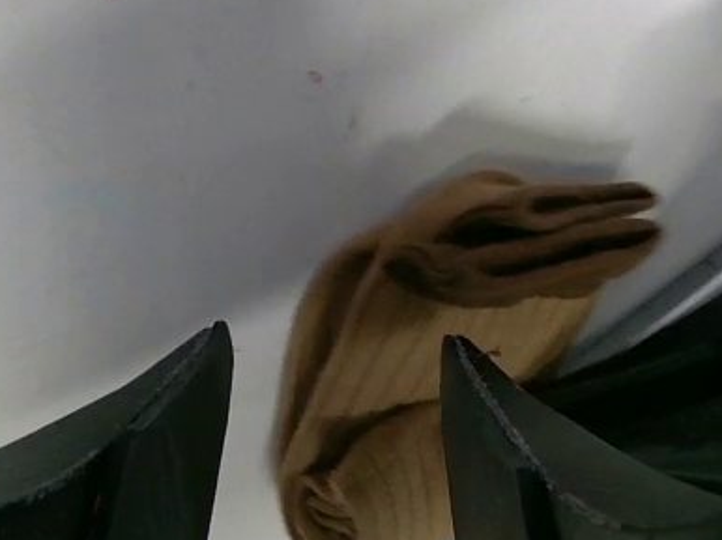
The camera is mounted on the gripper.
I want to know how far point 251,262 is from the camera. (Unit: cm) Tell me briefly.
Looks like 16.5cm.
I want to know how far point 556,382 is from the camera. (Unit: cm) Tell me briefly.
Looks like 19.7cm.
I want to know how far point 434,215 is from the camera. (Unit: cm) Tell me briefly.
Looks like 17.2cm.
I want to know how far point 242,342 is from the camera. (Unit: cm) Tell me briefly.
Looks like 17.4cm.
I want to know how far point 537,154 is from the camera. (Unit: cm) Tell me briefly.
Looks like 19.2cm.
